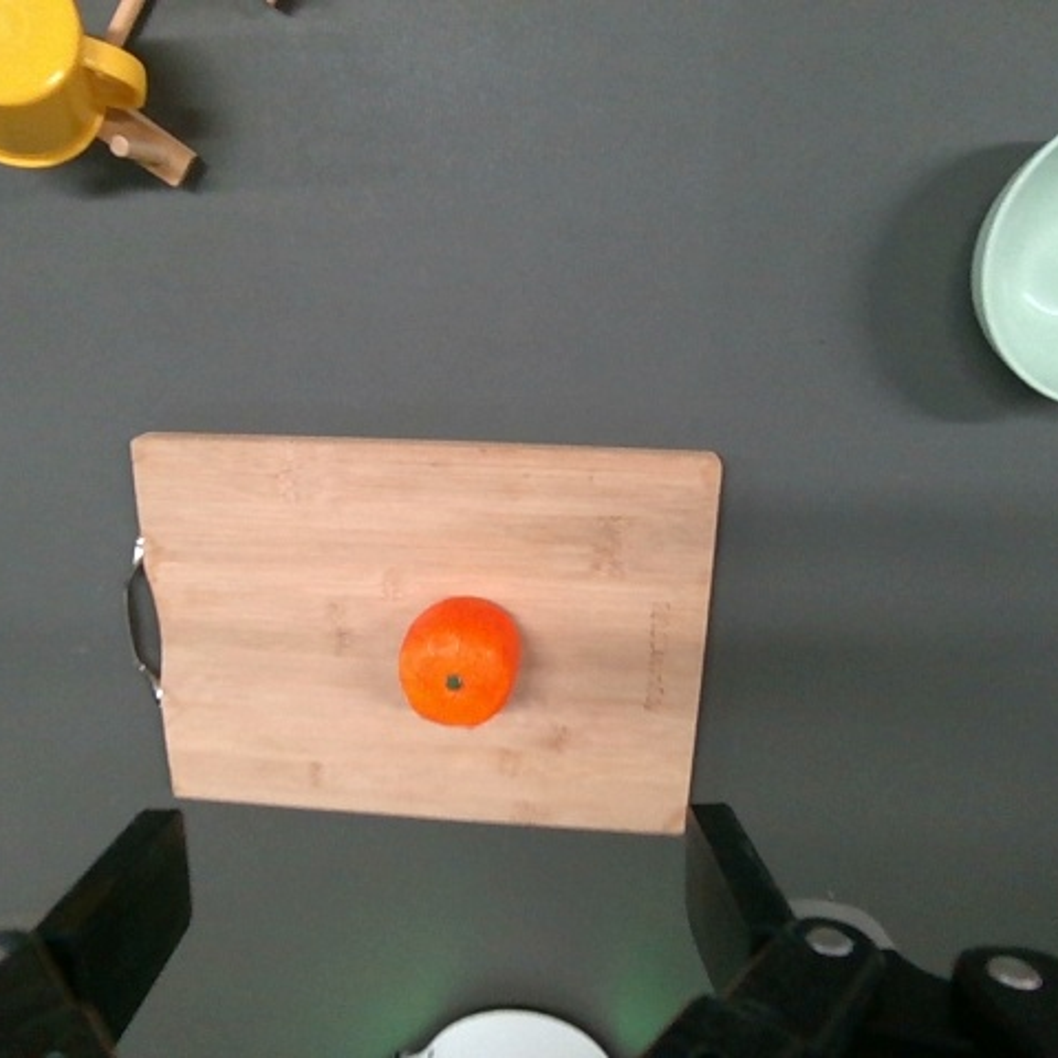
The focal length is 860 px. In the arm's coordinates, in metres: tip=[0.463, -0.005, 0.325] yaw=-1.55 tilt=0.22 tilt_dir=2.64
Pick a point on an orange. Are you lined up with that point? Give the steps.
Orange: pixel (459, 655)
Going straight down, the gripper lands at: (537, 490)
Error right in the picture ≈ -0.039 m
Error up in the picture ≈ -0.077 m
Picture right, in the arm's axes = (cos(yaw), sin(yaw)) = (cos(-1.55), sin(-1.55)) = (0.021, -1.000)
Picture up, in the arm's axes = (-sin(yaw), cos(yaw)) = (1.000, 0.021)
Move = error right × picture right + error up × picture up = -0.039 × (0.021, -1.000) + (-0.077) × (1.000, 0.021) = (-0.078, 0.037) m
New position = tip + move = (0.463, -0.005) + (-0.078, 0.037) = (0.385, 0.032) m
Distance to move = √((-0.078)² + 0.037²) = 0.086 m
Lined up (within 0.02 m)? 0.086 ≥ 0.02, so no
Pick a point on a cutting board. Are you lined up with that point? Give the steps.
Cutting board: pixel (298, 552)
Going straight down, the gripper lands at: (537, 490)
Error right in the picture ≈ -0.140 m
Error up in the picture ≈ -0.037 m
Picture right, in the arm's axes = (cos(yaw), sin(yaw)) = (cos(-1.55), sin(-1.55)) = (0.021, -1.000)
Picture up, in the arm's axes = (-sin(yaw), cos(yaw)) = (1.000, 0.021)
Move = error right × picture right + error up × picture up = -0.140 × (0.021, -1.000) + (-0.037) × (1.000, 0.021) = (-0.040, 0.139) m
New position = tip + move = (0.463, -0.005) + (-0.040, 0.139) = (0.423, 0.134) m
Distance to move = √((-0.040)² + 0.139²) = 0.145 m
Lined up (within 0.02 m)? 0.145 ≥ 0.02, so no
